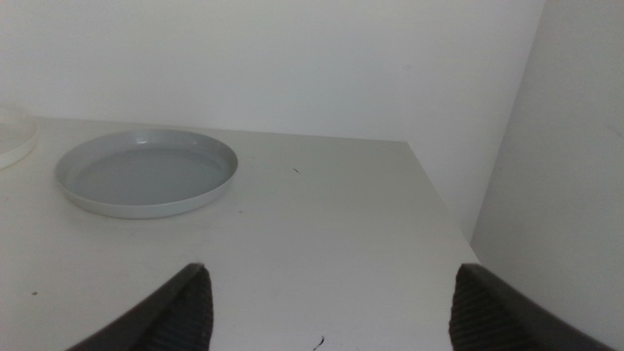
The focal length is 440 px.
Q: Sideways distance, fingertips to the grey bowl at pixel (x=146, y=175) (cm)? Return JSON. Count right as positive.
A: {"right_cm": -19.4}
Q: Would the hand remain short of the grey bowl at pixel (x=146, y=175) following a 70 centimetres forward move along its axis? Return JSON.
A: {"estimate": false}
